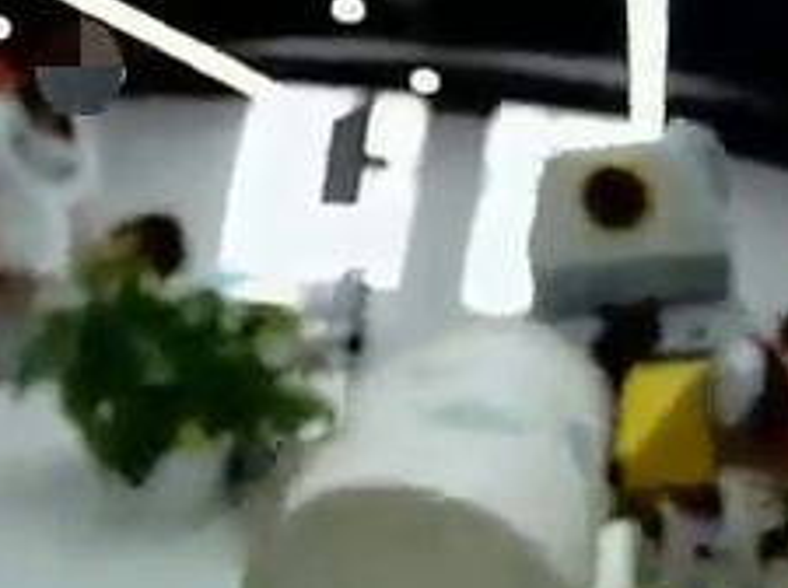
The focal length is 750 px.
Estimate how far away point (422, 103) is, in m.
5.921
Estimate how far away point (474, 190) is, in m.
5.805
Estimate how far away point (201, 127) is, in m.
6.461
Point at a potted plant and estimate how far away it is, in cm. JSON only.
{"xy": [173, 379], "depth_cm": 78.3}
